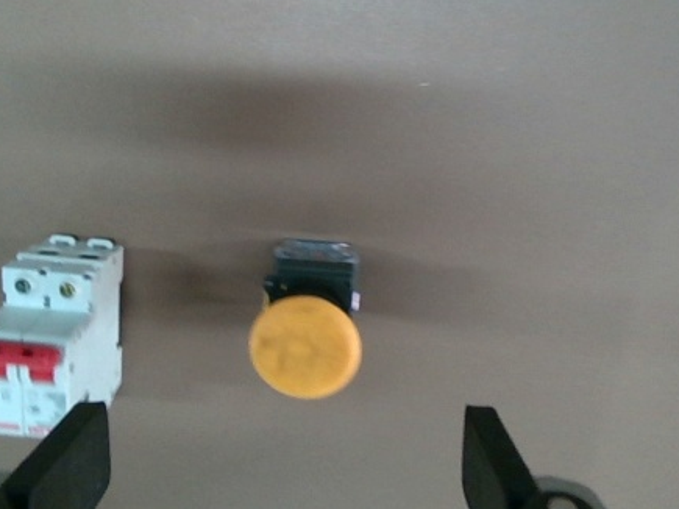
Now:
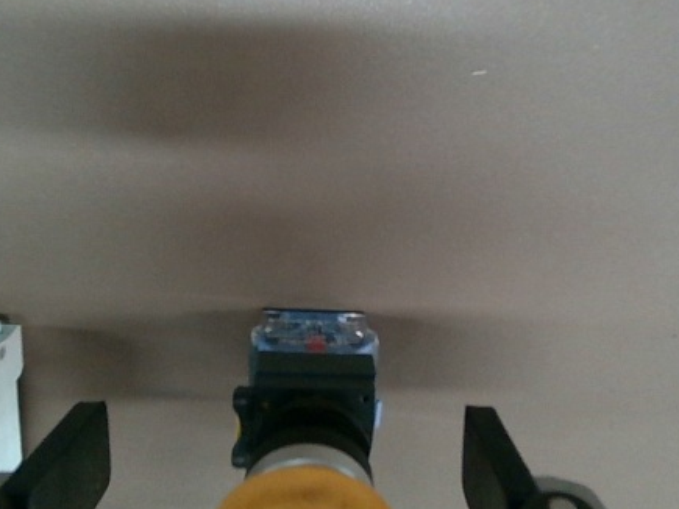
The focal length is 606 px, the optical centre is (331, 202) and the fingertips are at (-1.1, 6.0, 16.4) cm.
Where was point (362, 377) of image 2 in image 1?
[346, 274]
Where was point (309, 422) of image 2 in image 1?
[310, 289]
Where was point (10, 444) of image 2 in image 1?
[114, 324]
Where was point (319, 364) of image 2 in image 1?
[318, 266]
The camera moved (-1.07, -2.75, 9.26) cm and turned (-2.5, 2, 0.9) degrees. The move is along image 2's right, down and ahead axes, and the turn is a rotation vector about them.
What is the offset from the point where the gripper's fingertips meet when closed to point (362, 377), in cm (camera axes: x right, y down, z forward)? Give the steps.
Same point in image 1: (346, 274)
Lens distortion: small
Without the rotation = (346, 274) rotated by (2.5, -2, -0.9) degrees = (326, 247)
Parallax in y = 247 - 377 = -130 px
Pixels from centre = 247 - 202 = 45 px
Depth = (focal length * move down - pixels from centre * move ahead) / parallax = (606 * (-2.75) - 45 * 9.26) / (-130) = (-1666.5 - 416.7) / (-130) = -2083.2 / (-130) = 16.0 cm
Right of the camera = (x - centre x) * depth / focal length = (362 - 331) * 16.0 / 606 = 0.8 cm
Down from the camera = (y - centre y) * depth / focal length = (377 - 202) * 16.0 / 606 = 4.6 cm
From the fingertips = (right, down, depth) - fingertips = (0.8, 4.6, 16.0) - (-1.1, 6.0, 16.4) = (1.9, -1.4, -0.4) cm
Between the fingers? maybe
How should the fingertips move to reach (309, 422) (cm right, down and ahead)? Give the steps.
Same point in image 1: (310, 289)
Lens distortion: small
Without the rotation = (310, 289) rotated by (2.5, -2, -0.9) degrees = (290, 263)
Parallax in y = 263 - 422 = -159 px
Pixels from centre = 263 - 202 = 61 px
Depth = (focal length * move down - pixels from centre * move ahead) / parallax = (606 * (-2.75) - 61 * 9.26) / (-159) = (-1666.5 - 564.86) / (-159) = -2231.36 / (-159) = 14.0 cm
Right of the camera = (x - centre x) * depth / focal length = (309 - 331) * 14.0 / 606 = -0.5 cm
Down from the camera = (y - centre y) * depth / focal length = (422 - 202) * 14.0 / 606 = 5.1 cm
From the fingertips = (right, down, depth) - fingertips = (-0.5, 5.1, 14.0) - (-1.1, 6.0, 16.4) = (0.6, -0.9, -2.4) cm
Between the fingers? maybe
